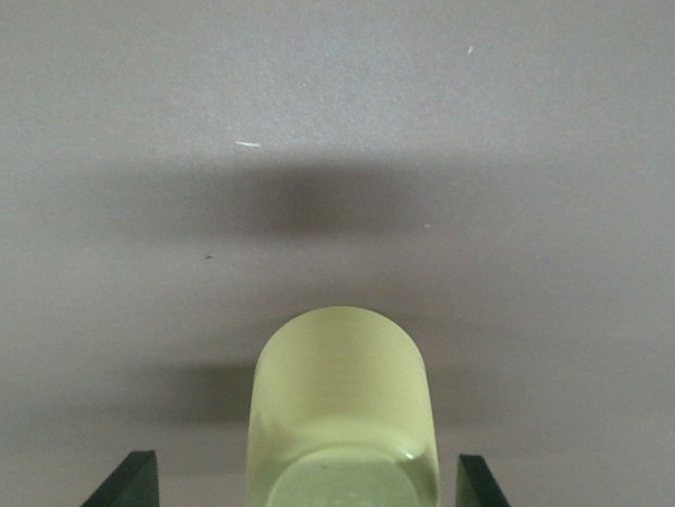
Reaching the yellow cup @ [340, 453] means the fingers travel 0.9 cm right, 1.6 cm up and 2.5 cm back.
